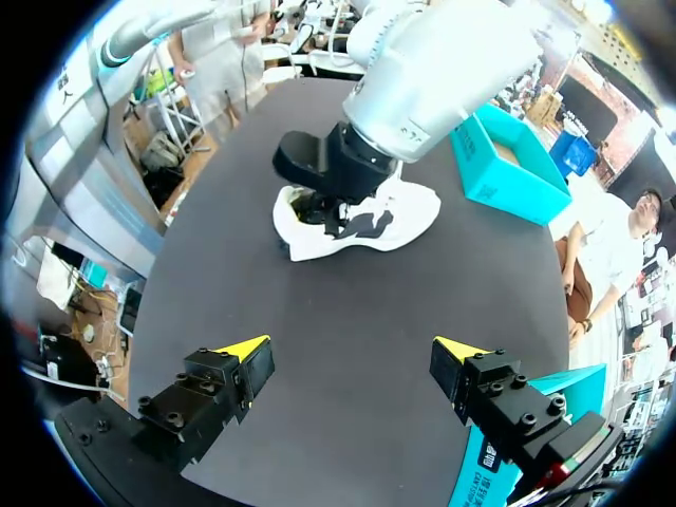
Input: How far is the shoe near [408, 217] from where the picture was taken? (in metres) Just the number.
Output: 0.35
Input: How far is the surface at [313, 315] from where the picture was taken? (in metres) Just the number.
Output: 0.32
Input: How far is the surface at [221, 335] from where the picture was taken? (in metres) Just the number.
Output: 0.29
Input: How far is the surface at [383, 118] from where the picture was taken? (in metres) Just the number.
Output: 0.16
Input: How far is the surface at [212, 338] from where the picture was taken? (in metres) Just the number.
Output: 0.29
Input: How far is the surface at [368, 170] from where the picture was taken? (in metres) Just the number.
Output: 0.21
